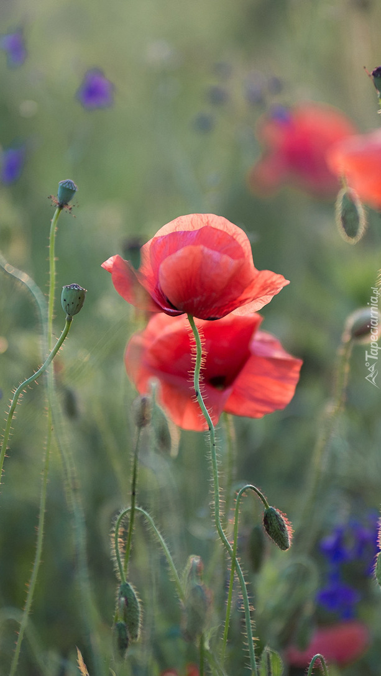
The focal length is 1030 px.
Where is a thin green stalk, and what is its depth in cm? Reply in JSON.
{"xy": [324, 447], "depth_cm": 40.9}
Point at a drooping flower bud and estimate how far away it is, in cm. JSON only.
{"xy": [350, 215], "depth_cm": 39.2}
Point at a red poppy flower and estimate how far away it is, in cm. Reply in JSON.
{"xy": [196, 270], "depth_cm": 33.7}
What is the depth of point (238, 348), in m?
0.379
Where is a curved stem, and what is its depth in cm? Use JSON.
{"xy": [235, 560], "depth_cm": 33.6}
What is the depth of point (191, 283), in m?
0.337
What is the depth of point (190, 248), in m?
0.334
